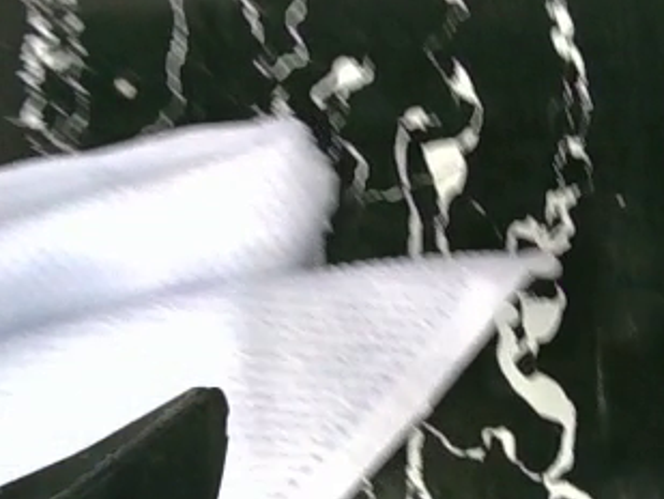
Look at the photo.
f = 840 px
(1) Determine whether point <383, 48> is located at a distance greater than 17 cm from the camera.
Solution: yes
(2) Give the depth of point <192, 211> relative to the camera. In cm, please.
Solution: 29.0 cm
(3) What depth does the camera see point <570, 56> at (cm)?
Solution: 28.8 cm
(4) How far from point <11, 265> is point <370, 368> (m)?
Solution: 0.124 m
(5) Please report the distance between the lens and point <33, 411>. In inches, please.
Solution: 10.8 in
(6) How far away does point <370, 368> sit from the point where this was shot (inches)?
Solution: 10.4 in
